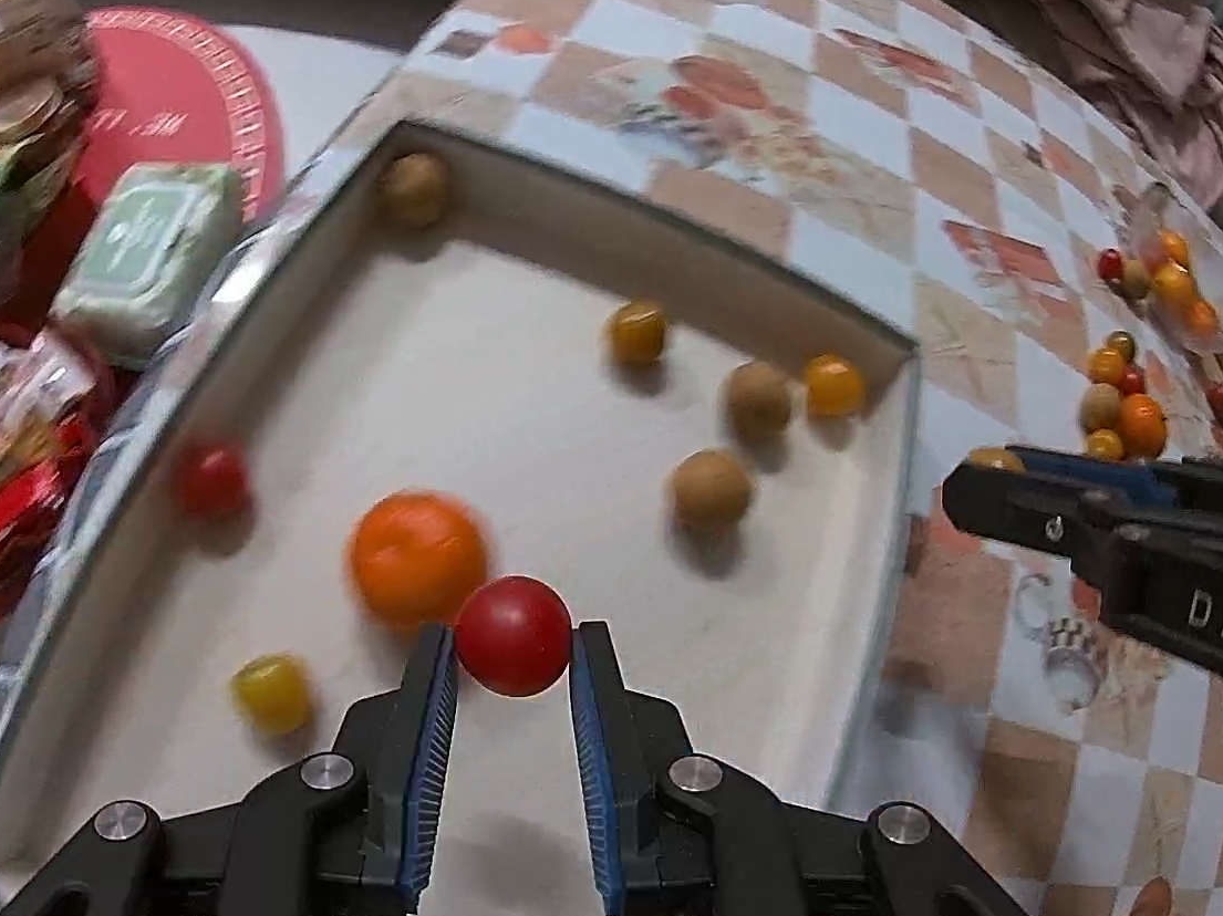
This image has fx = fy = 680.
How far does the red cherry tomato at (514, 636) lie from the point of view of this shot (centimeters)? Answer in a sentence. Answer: From where the picture was taken, the red cherry tomato at (514, 636) is about 11.1 cm away.
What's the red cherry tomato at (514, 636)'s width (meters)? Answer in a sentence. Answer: The red cherry tomato at (514, 636) is roughly 0.021 m across.
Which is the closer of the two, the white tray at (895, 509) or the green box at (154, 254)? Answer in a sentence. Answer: In this photo, of the white tray at (895, 509) and the green box at (154, 254), the one closer to the camera is the white tray.
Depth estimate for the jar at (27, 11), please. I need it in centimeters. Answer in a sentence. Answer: The jar at (27, 11) lies at roughly 38.3 cm from the camera.
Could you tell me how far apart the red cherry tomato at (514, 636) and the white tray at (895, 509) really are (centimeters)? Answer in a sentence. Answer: Going straight from the red cherry tomato at (514, 636) to the white tray at (895, 509) covers 14.4 cm.
